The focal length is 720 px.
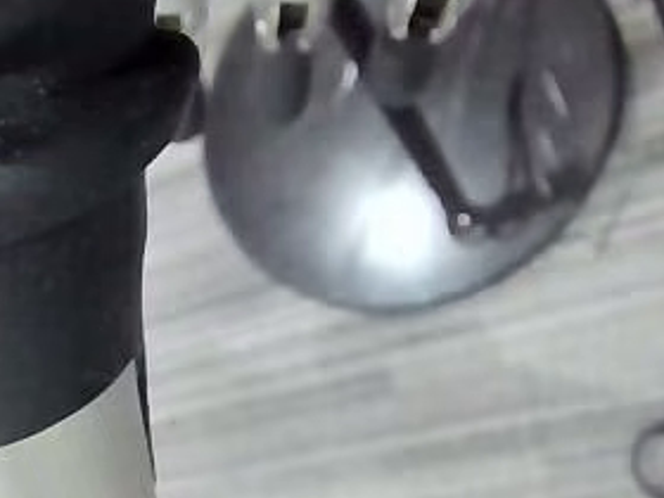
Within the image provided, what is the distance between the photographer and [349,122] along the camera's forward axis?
62.0 cm

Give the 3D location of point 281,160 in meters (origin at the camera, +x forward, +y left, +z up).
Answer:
(0.641, 0.046, 0.080)

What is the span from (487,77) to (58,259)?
0.55m

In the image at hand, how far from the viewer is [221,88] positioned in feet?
2.19

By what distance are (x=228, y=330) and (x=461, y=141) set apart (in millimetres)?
269

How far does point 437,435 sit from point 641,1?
14.37 inches

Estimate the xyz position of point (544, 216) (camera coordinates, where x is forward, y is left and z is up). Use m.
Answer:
(0.561, -0.156, 0.025)

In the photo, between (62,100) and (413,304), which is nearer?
(62,100)

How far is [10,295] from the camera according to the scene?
0.06 m

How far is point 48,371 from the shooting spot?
0.206 feet

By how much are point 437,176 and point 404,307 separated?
108mm

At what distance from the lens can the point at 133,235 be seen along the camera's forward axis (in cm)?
6.4

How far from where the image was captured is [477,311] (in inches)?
23.42

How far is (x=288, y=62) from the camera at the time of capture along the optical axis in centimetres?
17.4

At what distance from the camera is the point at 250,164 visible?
0.65 m

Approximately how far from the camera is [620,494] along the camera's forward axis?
1.843ft

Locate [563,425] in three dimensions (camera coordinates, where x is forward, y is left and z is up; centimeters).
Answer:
(57.5, -17.0, -13.0)

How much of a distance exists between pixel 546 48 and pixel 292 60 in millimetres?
425

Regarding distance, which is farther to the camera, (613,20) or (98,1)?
(613,20)
